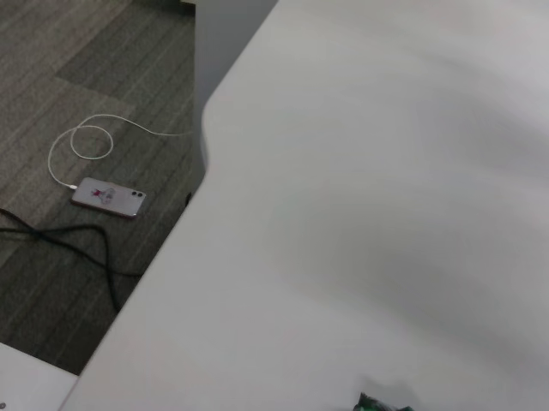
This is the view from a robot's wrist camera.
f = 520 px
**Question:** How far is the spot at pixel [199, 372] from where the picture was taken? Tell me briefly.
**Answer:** Roughly 215mm from the viewpoint.

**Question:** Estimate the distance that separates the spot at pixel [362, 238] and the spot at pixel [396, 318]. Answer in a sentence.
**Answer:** It comes to 46mm.

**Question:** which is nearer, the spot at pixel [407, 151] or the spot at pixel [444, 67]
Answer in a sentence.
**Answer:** The spot at pixel [407, 151] is closer to the camera.

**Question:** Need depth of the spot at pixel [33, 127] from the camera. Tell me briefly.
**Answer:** Roughly 1255mm.

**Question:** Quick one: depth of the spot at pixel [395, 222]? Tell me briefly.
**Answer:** Looks like 281mm.

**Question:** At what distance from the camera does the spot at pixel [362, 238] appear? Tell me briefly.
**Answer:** Close to 271mm.

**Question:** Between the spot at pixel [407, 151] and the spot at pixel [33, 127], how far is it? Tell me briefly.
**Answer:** About 1164mm apart.

